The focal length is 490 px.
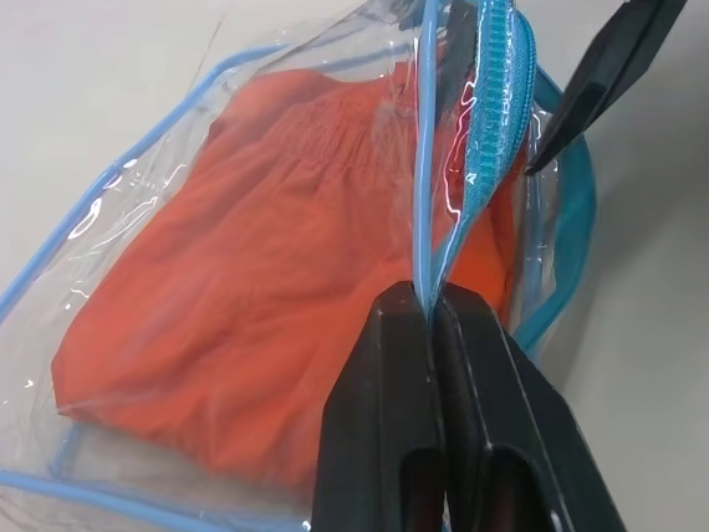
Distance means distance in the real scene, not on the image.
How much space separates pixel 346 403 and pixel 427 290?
0.094ft

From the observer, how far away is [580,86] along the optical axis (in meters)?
0.14

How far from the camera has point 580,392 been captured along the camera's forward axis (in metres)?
0.17

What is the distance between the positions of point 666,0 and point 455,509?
0.16 meters

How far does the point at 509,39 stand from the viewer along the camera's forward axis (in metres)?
0.12

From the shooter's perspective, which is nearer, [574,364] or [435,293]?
[435,293]

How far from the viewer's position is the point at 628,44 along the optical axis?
14.3 centimetres

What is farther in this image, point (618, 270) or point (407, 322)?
point (618, 270)

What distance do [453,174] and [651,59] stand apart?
0.09 m

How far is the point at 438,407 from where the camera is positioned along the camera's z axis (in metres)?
0.06

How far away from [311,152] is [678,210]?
158mm

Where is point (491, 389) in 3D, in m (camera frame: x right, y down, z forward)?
(0.018, 0.016, 0.062)

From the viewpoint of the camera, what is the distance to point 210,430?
17.0cm

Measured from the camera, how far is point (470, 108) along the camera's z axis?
4.37 inches

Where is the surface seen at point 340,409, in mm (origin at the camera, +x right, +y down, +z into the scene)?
(-2, 18, 62)

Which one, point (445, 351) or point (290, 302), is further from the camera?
point (290, 302)

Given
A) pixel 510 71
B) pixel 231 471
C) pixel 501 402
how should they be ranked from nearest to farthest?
pixel 501 402 → pixel 510 71 → pixel 231 471

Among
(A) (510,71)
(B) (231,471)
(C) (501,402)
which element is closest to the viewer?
(C) (501,402)

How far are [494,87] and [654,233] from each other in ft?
0.42

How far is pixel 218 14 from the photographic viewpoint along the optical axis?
17.52 inches

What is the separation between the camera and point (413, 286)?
86 millimetres

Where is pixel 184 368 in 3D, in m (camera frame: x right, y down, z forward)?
(-0.063, 0.038, 0.183)

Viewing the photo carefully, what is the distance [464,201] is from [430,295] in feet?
0.08
